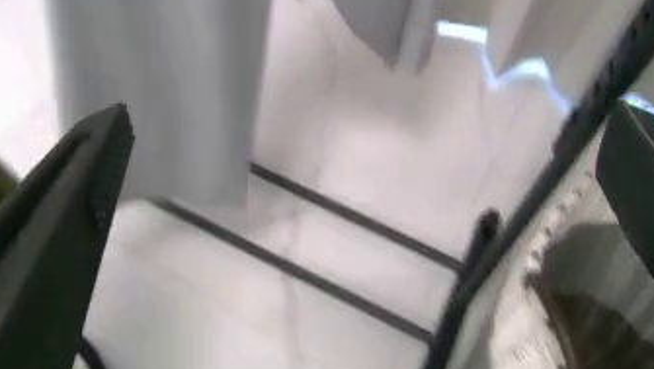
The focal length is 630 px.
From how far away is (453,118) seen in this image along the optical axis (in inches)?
50.54

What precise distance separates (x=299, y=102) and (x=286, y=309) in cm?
43.5

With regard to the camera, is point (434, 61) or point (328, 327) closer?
point (328, 327)

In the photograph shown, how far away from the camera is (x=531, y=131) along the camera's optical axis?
4.221 feet

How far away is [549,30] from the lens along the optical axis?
1.26m

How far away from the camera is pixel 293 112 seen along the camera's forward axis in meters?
1.25

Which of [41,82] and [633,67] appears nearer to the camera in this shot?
[633,67]

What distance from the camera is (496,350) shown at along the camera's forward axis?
0.66 metres

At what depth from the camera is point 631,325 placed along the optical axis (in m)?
0.90

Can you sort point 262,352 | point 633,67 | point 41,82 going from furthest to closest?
point 41,82 → point 262,352 → point 633,67

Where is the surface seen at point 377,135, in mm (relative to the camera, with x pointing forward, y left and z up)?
(1240, -99, 98)

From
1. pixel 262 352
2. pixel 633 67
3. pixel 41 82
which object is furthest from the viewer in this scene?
pixel 41 82

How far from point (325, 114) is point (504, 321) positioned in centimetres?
69.6

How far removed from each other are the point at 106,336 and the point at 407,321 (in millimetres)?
469

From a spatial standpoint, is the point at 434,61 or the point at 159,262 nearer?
the point at 159,262

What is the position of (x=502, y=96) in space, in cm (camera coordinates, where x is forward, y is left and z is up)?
(133.4, -37.2, 18.9)

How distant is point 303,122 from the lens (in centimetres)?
123.9

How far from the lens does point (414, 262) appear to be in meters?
1.09

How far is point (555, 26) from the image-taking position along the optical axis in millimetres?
1248

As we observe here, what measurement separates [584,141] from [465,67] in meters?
0.76

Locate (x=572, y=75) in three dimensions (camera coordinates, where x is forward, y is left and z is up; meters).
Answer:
(1.297, -0.509, 0.228)

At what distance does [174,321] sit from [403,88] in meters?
0.65

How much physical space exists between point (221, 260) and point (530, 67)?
2.524 ft
